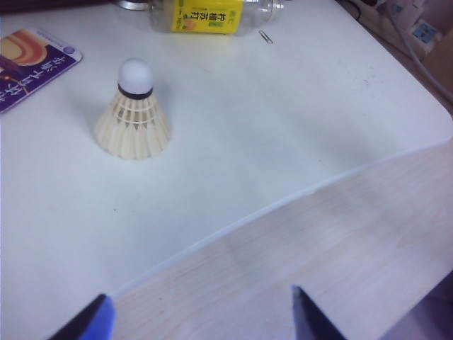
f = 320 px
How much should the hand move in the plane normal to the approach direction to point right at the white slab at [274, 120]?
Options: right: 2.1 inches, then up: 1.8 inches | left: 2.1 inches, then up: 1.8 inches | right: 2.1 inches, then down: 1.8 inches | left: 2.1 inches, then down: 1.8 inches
right: 2.1 inches, then down: 1.8 inches
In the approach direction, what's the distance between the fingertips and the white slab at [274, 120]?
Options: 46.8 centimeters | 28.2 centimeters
28.2 centimeters
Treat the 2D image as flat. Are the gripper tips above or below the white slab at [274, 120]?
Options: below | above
below
